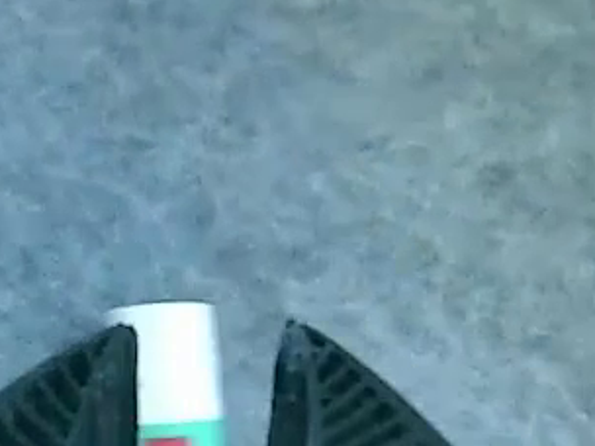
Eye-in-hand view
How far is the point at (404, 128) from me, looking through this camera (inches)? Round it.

Estimated at 8 in.

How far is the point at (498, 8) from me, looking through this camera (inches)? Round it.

Estimated at 8 in.

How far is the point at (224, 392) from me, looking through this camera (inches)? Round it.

Estimated at 7 in.

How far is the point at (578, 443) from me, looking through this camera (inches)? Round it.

Estimated at 7 in.

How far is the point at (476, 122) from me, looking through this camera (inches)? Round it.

Estimated at 8 in.

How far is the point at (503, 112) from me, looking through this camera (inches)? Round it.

Estimated at 8 in.

